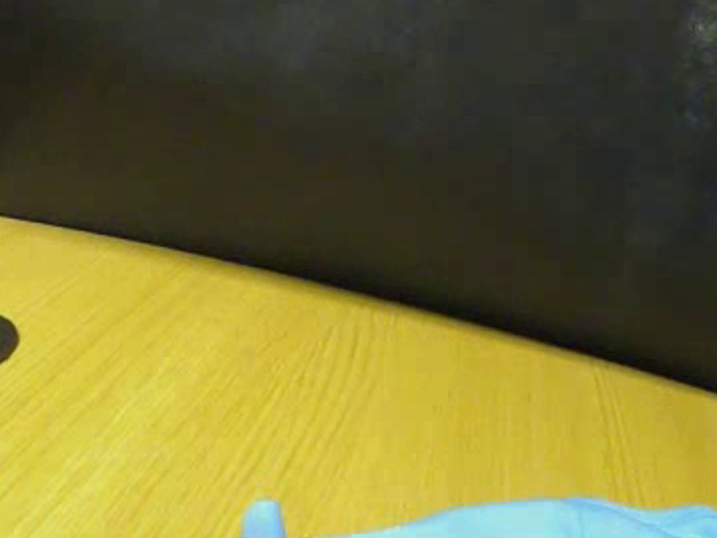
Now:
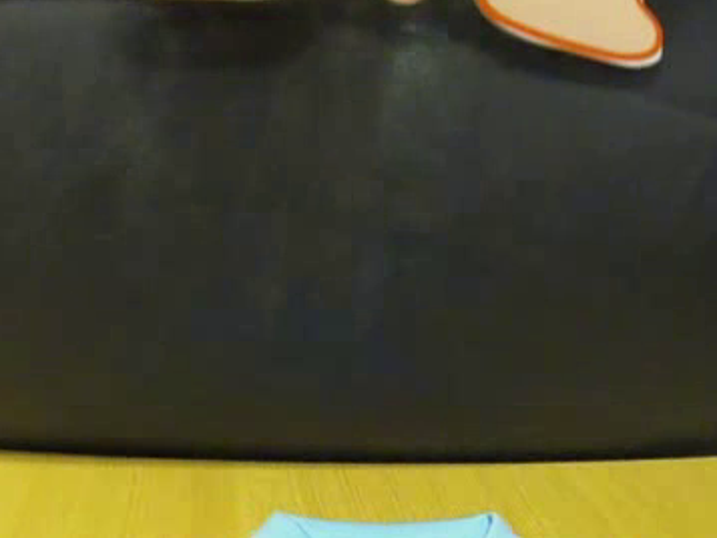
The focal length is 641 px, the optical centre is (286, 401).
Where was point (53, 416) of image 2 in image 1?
[528, 278]
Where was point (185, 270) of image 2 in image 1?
out of view
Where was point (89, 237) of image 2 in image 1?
[675, 53]
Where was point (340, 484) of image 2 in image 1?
out of view
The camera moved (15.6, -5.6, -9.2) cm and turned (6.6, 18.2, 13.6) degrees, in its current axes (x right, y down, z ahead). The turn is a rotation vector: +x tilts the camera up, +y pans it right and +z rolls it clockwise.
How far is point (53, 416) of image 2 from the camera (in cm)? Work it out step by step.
Same point in image 1: (528, 278)
Lens distortion: too large to triangulate
Depth: about 39.5 cm
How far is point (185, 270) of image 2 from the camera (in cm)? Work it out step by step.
Same point in image 1: out of view, so can't triangulate
Depth: about 34.5 cm
